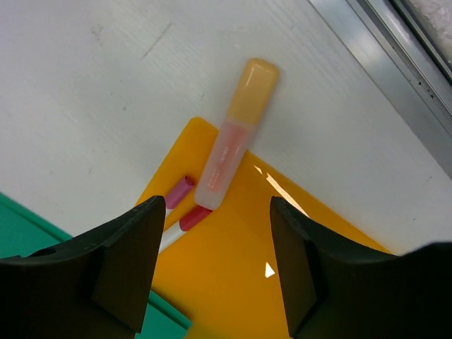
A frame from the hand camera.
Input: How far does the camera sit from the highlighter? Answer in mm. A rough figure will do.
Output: 180 mm
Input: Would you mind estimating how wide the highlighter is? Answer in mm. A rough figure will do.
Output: 24 mm
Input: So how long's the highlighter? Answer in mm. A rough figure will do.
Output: 116 mm
